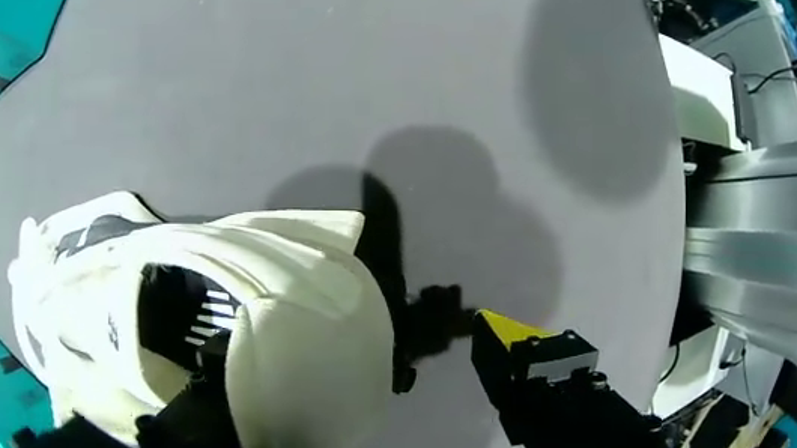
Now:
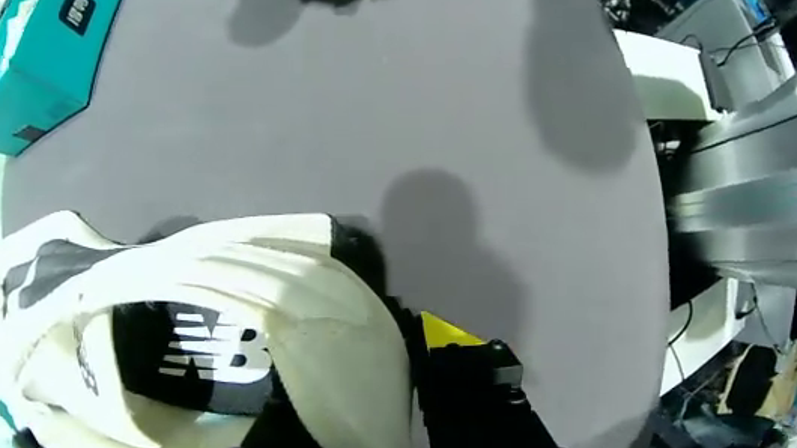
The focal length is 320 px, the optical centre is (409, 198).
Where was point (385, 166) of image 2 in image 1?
[301, 149]
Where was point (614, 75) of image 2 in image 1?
[644, 71]
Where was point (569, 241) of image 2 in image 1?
[546, 286]
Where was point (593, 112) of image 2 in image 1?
[611, 112]
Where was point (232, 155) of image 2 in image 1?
[142, 119]
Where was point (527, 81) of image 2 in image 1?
[524, 55]
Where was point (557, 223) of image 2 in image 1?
[533, 260]
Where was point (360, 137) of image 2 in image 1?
[275, 107]
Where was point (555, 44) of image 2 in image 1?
[572, 15]
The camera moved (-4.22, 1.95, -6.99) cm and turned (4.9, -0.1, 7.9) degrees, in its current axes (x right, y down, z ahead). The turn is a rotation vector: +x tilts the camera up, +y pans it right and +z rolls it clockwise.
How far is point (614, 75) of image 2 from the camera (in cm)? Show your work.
Same point in image 1: (644, 71)
Lens distortion: too large to triangulate
Estimated depth ≈ 25.7 cm
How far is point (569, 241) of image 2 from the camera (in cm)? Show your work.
Same point in image 1: (546, 286)
Lens distortion: too large to triangulate
Estimated depth ≈ 23.6 cm
